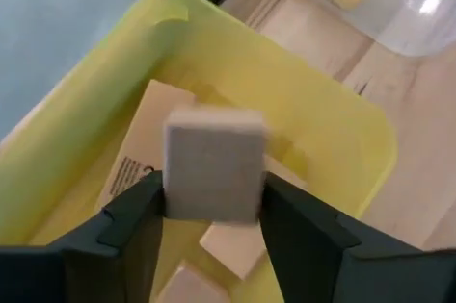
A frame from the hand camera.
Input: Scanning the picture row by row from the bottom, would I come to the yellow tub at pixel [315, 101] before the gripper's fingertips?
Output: no
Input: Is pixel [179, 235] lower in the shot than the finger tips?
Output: yes
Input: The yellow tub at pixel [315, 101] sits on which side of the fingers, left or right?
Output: right
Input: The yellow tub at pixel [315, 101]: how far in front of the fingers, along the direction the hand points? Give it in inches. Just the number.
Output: 1.6
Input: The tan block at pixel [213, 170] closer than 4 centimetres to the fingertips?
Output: yes
